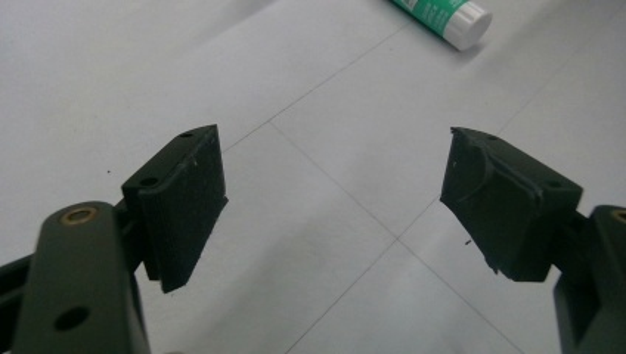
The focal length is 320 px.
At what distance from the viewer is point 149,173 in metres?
0.08

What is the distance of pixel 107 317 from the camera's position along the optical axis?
0.05 m

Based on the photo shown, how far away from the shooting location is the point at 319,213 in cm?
15.2

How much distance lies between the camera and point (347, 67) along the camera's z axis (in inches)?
7.86

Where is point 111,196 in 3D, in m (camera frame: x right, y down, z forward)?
(-0.099, 0.010, 0.156)

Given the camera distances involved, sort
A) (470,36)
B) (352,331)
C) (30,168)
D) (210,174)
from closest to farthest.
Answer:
(210,174), (352,331), (30,168), (470,36)

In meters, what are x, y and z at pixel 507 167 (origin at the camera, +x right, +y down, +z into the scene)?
(0.049, -0.002, 0.080)

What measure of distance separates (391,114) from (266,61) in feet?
0.28

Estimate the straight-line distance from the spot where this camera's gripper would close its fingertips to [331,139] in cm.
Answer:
6.7

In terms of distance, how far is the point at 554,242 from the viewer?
0.246ft

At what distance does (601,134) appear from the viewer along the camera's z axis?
173 mm

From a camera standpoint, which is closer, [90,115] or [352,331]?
[352,331]

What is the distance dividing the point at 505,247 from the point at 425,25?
0.606 feet

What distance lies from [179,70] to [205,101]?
3.3 centimetres

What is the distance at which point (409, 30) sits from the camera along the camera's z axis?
0.22 m

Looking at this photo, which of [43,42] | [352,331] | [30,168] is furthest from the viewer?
[43,42]

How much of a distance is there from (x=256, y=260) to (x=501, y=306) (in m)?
0.10

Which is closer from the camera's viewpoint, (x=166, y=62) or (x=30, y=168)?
(x=30, y=168)

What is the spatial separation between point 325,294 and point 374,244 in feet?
0.10

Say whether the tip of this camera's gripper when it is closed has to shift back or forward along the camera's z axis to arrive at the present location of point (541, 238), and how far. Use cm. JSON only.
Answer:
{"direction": "back", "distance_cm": 3.3}

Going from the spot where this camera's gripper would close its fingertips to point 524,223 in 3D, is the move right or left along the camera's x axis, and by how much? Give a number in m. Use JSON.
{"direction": "right", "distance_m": 0.045}

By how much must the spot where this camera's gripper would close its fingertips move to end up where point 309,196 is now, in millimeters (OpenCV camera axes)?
(-7, 14, 49)

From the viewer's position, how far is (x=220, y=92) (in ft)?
0.62

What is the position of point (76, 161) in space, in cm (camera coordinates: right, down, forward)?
(-12.4, -0.8, 16.7)

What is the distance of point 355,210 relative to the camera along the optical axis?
0.501 ft

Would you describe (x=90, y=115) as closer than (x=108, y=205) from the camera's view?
No

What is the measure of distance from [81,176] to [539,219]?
0.629 feet
